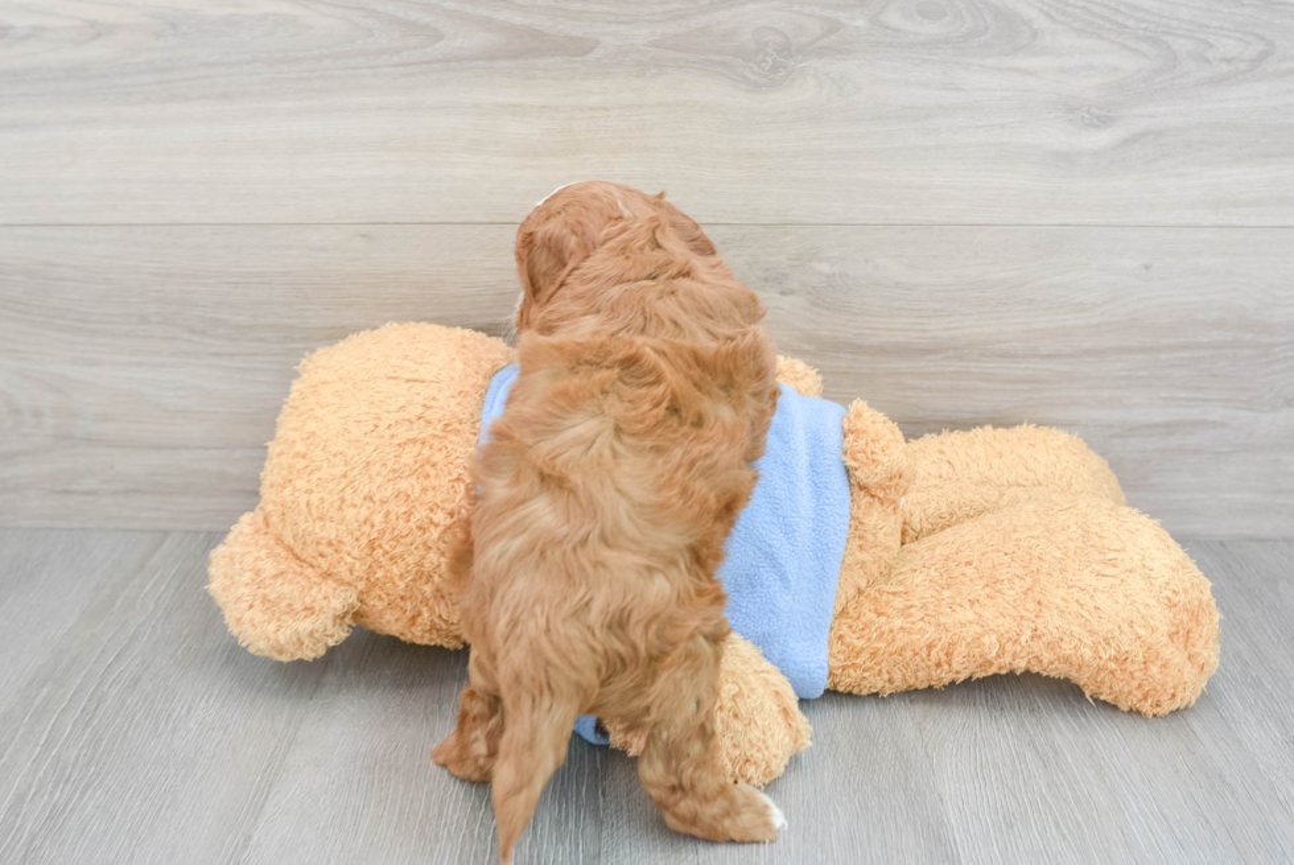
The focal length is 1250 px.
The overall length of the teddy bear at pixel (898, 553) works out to 44 cm.
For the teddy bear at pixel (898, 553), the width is 19 cm.
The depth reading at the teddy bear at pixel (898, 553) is 61 cm.
